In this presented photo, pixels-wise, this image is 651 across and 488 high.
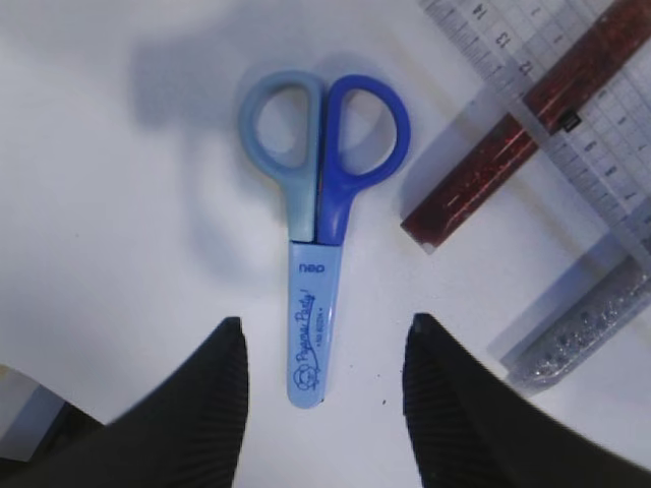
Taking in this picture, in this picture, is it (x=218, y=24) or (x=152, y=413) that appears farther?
(x=218, y=24)

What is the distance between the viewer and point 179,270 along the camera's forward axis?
183mm

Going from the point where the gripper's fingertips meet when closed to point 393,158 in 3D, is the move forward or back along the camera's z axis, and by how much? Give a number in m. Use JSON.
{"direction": "forward", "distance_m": 0.035}

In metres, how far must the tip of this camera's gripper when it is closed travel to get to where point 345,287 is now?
0.060

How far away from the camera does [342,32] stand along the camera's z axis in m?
0.153

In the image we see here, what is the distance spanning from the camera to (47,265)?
187mm

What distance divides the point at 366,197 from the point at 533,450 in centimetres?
11.0

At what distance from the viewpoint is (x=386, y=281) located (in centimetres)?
17.8

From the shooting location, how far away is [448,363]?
0.304 feet

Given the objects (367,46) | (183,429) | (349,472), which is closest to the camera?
(183,429)

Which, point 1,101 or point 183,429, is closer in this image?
point 183,429

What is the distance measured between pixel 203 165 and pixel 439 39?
0.281 ft

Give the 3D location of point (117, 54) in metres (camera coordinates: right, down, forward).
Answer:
(-0.067, -0.054, 0.160)

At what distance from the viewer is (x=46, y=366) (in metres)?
0.202

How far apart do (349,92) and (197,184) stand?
0.198 ft

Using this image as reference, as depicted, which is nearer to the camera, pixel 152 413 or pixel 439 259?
pixel 152 413

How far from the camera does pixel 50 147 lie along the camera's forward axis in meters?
0.172

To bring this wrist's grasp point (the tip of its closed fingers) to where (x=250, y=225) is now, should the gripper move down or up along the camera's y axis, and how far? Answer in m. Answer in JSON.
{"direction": "up", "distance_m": 0.025}

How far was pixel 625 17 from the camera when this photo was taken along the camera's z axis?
0.137 m

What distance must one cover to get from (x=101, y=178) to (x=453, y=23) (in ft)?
0.413

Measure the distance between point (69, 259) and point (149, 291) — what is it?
0.101 ft

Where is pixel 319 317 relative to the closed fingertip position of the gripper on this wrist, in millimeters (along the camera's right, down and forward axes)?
(-2, 7, 55)

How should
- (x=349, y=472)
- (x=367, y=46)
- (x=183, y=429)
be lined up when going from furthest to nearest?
(x=349, y=472), (x=367, y=46), (x=183, y=429)

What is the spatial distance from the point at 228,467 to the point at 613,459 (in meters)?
0.069

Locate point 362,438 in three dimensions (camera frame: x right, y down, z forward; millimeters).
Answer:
(14, 86, 202)

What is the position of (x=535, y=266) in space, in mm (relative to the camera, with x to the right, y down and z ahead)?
(72, 15, 173)

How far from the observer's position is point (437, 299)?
0.179 metres
